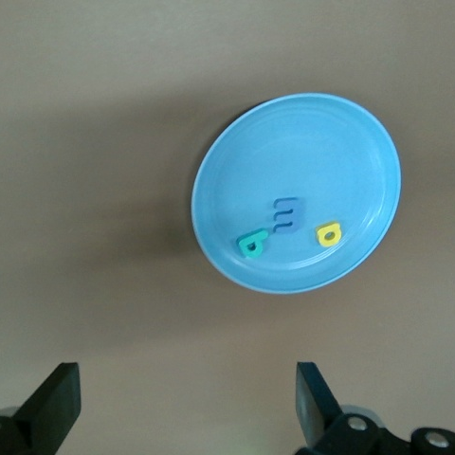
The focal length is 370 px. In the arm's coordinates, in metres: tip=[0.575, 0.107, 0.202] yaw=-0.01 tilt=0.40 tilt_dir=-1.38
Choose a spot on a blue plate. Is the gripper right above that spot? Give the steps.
Blue plate: at (297, 190)
Going straight down, the gripper lands at: (181, 196)
Gap right in the picture ~ 0.112 m
Gap up in the picture ~ 0.000 m
Picture right, in the arm's axes = (cos(yaw), sin(yaw)) = (cos(-0.01), sin(-0.01)) = (1.000, -0.010)
Picture up, in the arm's axes = (-sin(yaw), cos(yaw)) = (0.010, 1.000)
Move = gap right * picture right + gap up * picture up = 0.112 * (1.000, -0.010) + 0.000 * (0.010, 1.000) = (0.112, -0.001) m
New position = tip + move = (0.575, 0.107) + (0.112, -0.001) = (0.687, 0.106) m
Length of the move = sqrt(0.112**2 + (-0.001)**2) = 0.112 m
Lined up (within 0.02 m)? 0.112 >= 0.02, so no
